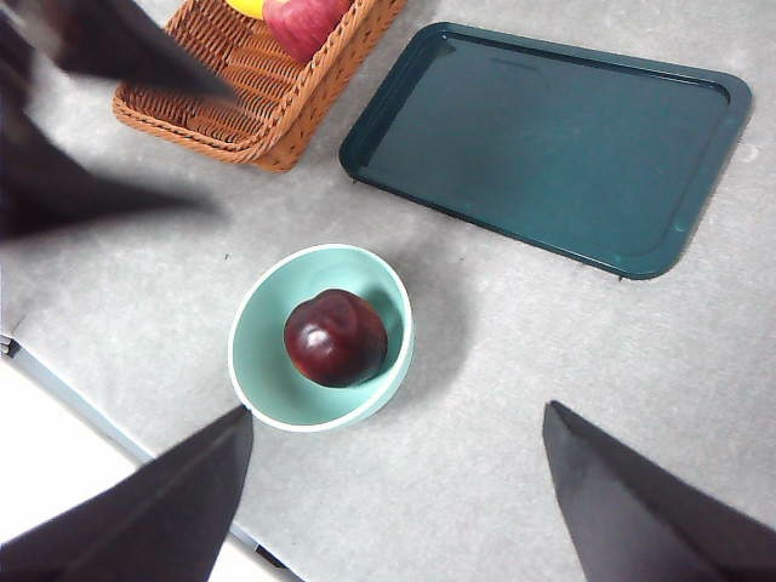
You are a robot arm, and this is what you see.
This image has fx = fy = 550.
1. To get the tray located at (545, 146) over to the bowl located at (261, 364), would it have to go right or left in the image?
Left
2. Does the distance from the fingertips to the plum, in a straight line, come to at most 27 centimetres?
Yes
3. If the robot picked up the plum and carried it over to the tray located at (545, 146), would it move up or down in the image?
Up
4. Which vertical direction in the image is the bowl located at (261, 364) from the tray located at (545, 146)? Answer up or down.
Down
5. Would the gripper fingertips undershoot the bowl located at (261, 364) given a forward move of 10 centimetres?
Yes
